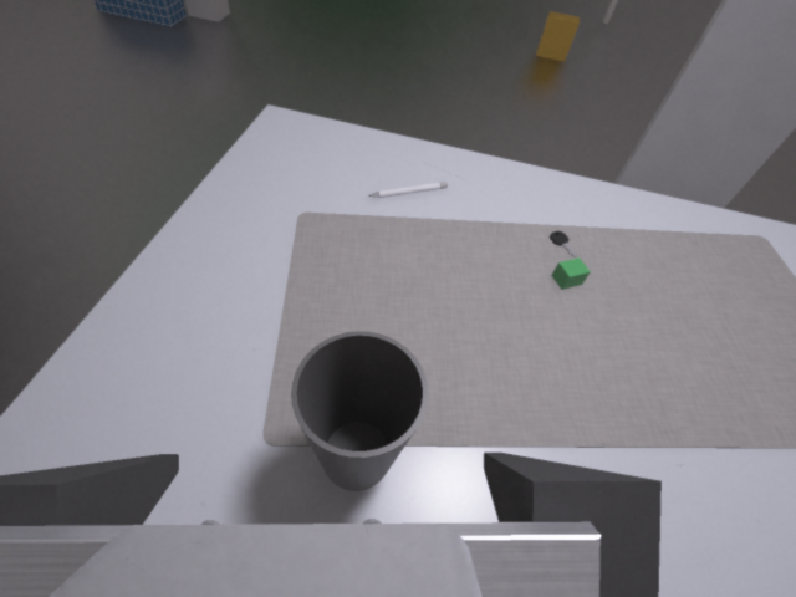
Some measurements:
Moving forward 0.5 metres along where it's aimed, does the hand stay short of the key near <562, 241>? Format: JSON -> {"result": false}
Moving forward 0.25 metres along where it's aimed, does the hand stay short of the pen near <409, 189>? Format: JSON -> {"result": true}
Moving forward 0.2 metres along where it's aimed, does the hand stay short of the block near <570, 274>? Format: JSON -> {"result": true}
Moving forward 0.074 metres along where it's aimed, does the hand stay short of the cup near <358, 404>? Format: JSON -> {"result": true}
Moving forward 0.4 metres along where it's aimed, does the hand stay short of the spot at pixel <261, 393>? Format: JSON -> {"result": false}
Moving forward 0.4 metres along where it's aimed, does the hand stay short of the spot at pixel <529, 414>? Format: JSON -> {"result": false}
